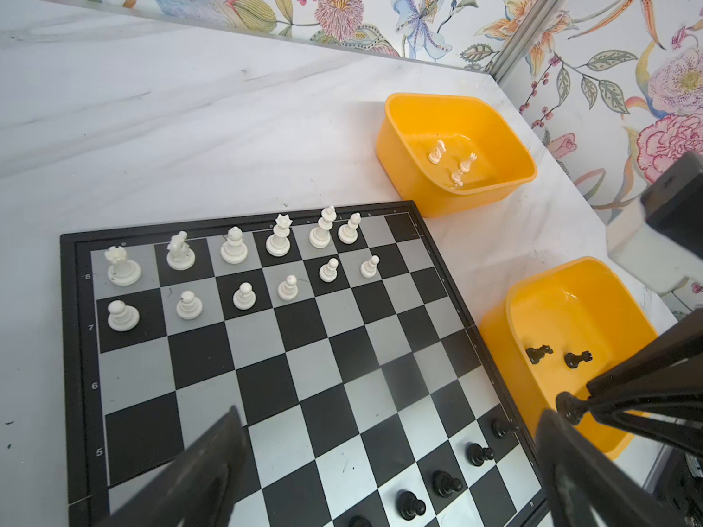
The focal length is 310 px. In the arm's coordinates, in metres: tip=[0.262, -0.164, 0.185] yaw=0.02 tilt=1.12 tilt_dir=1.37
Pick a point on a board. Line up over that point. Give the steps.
Board: at (288, 342)
Where the gripper would land: (293, 461)
Error right in the picture ~ -0.016 m
Error up in the picture ~ 0.075 m
Picture right, in the arm's axes = (cos(yaw), sin(yaw)) = (cos(0.02), sin(0.02)) = (1.000, 0.020)
Picture up, in the arm's axes = (-sin(yaw), cos(yaw)) = (-0.020, 1.000)
Move = error right * picture right + error up * picture up = -0.016 * (1.000, 0.020) + 0.075 * (-0.020, 1.000) = (-0.018, 0.075) m
Target = tip + move = (0.262, -0.164) + (-0.018, 0.075) = (0.244, -0.089) m
Distance to move = sqrt((-0.018)**2 + 0.075**2) = 0.077 m
Lined up before the move (within 0.02 m)? 0.077 >= 0.02, so no
